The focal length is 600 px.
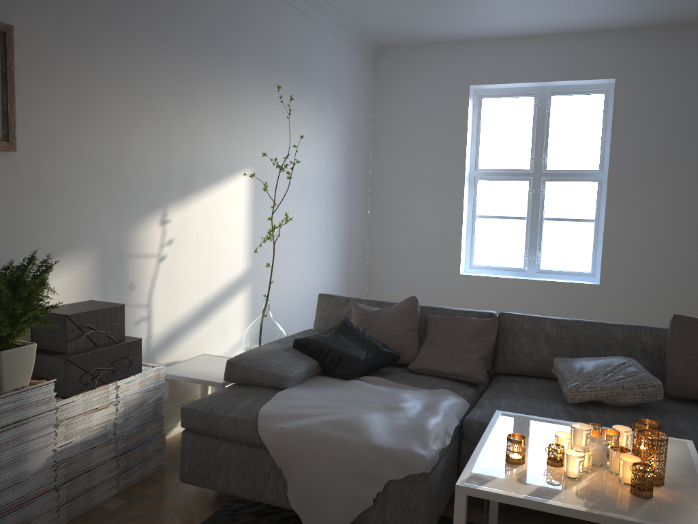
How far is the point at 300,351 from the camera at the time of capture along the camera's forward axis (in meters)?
3.04

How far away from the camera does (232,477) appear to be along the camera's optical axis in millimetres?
2441

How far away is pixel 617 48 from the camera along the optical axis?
16.3 ft

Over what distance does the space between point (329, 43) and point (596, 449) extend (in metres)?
3.93

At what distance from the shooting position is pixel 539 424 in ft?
7.31

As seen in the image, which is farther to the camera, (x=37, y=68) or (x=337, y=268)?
(x=337, y=268)

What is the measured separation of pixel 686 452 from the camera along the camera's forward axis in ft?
6.57

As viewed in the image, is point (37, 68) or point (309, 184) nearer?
point (37, 68)

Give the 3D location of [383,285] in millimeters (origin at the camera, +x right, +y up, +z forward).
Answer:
(338, -137, 5927)

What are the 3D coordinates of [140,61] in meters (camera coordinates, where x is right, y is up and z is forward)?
(-1.01, 1.02, 2.94)

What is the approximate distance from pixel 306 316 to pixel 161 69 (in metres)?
2.31

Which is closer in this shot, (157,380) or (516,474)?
(516,474)

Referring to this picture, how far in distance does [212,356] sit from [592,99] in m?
3.98

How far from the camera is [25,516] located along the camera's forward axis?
2.20 meters

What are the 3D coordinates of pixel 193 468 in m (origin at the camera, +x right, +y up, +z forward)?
(-0.65, -0.82, 2.51)

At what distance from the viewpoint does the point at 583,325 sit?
3.12 m

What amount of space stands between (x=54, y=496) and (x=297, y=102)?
10.1ft

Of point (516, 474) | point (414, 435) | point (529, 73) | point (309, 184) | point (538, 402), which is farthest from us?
point (529, 73)

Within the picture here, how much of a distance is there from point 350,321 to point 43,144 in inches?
66.5

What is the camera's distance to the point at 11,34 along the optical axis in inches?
89.6

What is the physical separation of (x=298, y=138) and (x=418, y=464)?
9.67 ft

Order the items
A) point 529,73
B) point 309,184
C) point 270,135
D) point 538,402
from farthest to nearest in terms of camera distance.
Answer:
point 529,73
point 309,184
point 270,135
point 538,402

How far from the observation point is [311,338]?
3.08m
